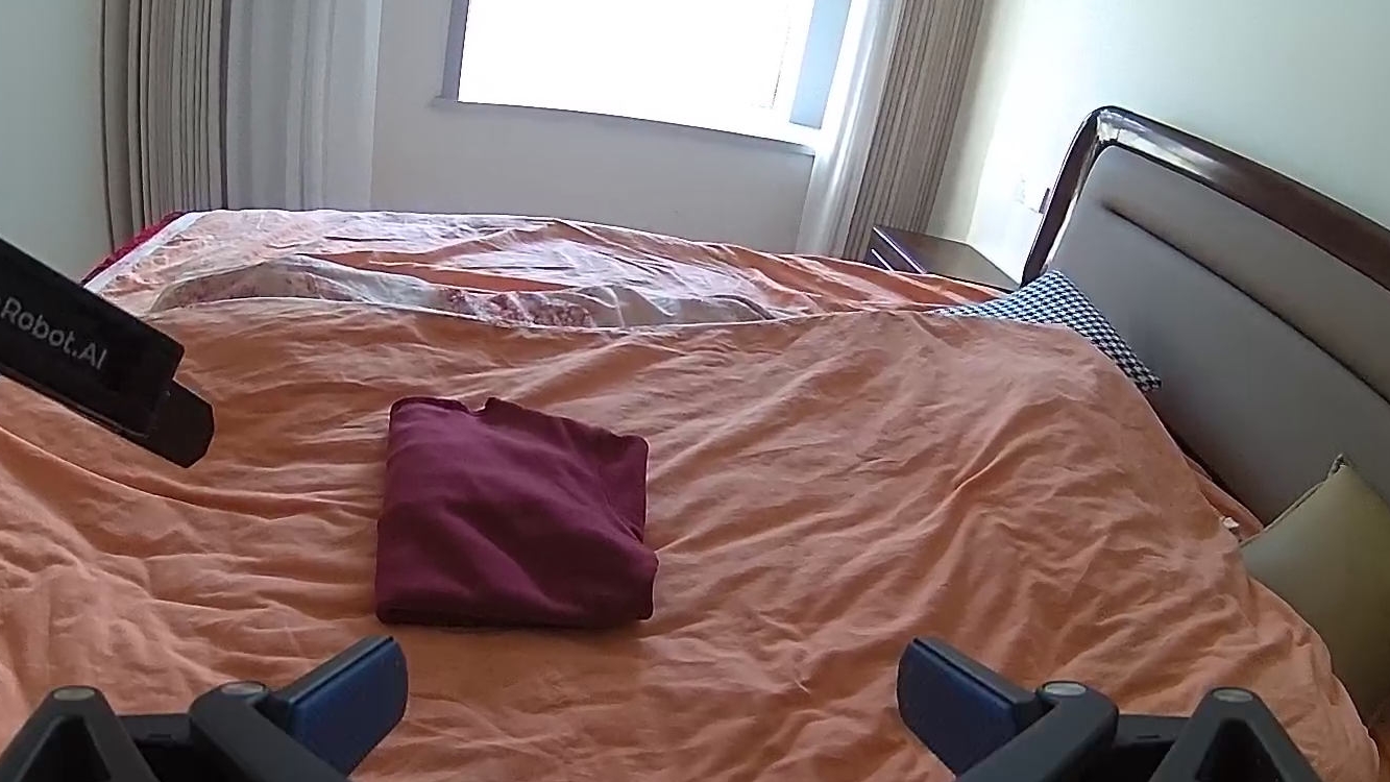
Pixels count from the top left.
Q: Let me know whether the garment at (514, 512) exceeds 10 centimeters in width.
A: yes
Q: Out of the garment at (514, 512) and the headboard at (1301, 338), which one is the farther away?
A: the headboard
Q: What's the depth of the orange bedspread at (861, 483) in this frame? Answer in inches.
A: about 31.5 inches
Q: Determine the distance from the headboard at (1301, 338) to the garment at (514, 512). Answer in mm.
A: about 1312 millimeters
